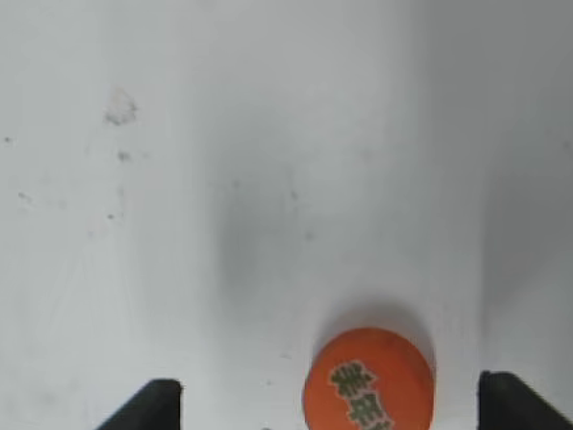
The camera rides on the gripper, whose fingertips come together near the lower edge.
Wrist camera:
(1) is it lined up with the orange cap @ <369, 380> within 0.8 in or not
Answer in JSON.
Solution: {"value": true}
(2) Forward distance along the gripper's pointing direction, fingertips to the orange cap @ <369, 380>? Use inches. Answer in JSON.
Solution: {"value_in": 0.6}
